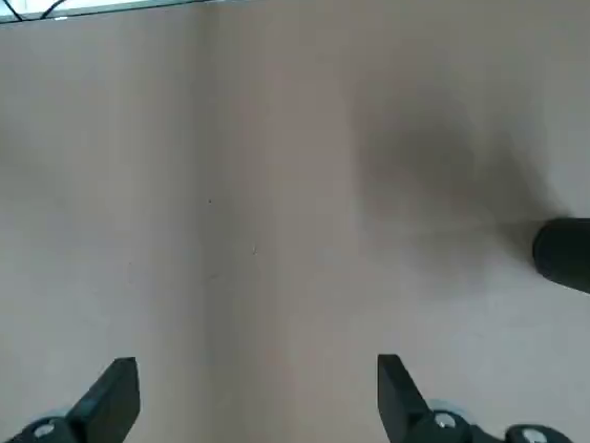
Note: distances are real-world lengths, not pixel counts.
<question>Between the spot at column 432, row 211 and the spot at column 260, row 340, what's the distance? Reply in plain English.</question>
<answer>It's about 317mm.</answer>
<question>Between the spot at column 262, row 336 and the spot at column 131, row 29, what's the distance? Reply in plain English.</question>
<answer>It's about 508mm.</answer>
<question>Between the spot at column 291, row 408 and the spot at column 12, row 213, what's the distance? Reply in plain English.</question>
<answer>It's about 526mm.</answer>
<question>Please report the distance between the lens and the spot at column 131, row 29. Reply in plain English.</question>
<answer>Looks like 609mm.</answer>
